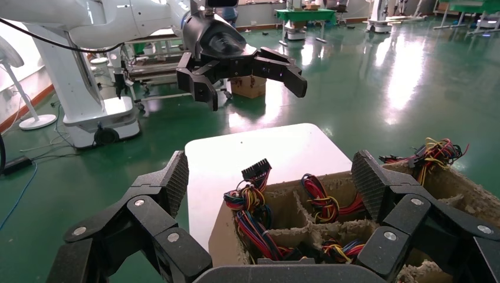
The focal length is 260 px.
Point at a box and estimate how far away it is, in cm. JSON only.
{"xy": [247, 85], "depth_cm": 302.3}
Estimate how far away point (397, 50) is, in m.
4.844
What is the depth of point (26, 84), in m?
3.126
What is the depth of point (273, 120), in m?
2.671
